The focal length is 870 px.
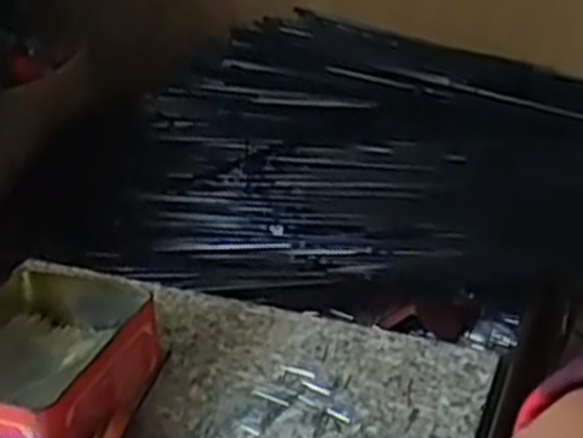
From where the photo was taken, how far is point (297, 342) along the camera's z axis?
555 mm

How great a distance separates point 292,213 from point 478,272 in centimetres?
14.8

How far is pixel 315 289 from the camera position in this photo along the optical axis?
623 millimetres

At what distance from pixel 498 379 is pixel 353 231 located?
0.16 metres

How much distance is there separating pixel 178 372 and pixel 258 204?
182mm

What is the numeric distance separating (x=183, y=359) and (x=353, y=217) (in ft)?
0.57

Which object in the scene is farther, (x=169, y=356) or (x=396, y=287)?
(x=396, y=287)

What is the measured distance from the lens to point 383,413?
0.49 metres

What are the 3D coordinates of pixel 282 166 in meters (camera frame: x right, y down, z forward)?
(-0.007, -0.042, 0.694)

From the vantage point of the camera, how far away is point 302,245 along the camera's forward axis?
64.1 centimetres

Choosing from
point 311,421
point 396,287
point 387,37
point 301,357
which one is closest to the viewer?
point 311,421

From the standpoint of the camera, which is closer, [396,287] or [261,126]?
[396,287]

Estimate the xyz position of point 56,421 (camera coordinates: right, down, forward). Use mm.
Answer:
(-118, 101, 427)

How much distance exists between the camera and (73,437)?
0.44 metres

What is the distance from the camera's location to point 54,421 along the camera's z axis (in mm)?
427

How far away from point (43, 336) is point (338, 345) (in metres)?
0.19

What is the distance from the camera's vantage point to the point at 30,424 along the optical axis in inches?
16.89

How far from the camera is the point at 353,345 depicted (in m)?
0.55

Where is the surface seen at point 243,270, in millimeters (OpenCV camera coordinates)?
(-36, 38, 646)

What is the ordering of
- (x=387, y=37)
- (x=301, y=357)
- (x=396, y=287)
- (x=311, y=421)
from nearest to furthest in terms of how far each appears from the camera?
1. (x=311, y=421)
2. (x=301, y=357)
3. (x=396, y=287)
4. (x=387, y=37)

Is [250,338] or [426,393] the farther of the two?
[250,338]

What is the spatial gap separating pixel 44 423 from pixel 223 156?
342 millimetres

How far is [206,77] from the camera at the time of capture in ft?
2.55
